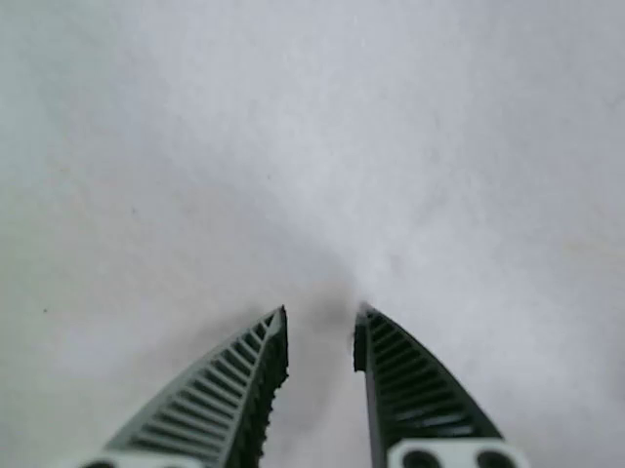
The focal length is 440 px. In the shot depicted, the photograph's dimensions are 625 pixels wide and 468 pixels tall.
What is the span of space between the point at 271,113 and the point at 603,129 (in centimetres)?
10.5

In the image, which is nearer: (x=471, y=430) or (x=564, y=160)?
(x=471, y=430)

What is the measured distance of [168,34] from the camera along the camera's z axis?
137 mm

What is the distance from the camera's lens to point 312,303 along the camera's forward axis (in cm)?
14.6

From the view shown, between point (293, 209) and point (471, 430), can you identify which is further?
point (293, 209)

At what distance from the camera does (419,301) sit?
147mm

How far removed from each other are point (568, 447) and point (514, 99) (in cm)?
12.0

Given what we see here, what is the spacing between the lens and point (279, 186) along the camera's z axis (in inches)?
5.59

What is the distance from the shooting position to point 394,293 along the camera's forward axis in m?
0.15

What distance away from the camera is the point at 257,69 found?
5.44 inches

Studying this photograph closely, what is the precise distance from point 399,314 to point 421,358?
0.05 m

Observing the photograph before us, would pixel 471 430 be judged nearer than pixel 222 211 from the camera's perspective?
Yes

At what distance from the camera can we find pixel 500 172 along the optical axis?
0.468 ft

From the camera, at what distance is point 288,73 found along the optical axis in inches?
5.44

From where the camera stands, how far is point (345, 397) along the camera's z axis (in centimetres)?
15.0

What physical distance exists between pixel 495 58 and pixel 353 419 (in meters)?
0.13

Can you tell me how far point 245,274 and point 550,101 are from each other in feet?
0.37

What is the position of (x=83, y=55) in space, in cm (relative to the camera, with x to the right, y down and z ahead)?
(-7.1, -5.6, 13.7)

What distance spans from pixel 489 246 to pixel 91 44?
0.14 m

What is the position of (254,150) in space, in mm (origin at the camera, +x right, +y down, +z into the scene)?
(-18, -27, 141)

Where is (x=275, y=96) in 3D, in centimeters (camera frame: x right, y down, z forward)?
(-1.1, -4.4, 13.9)
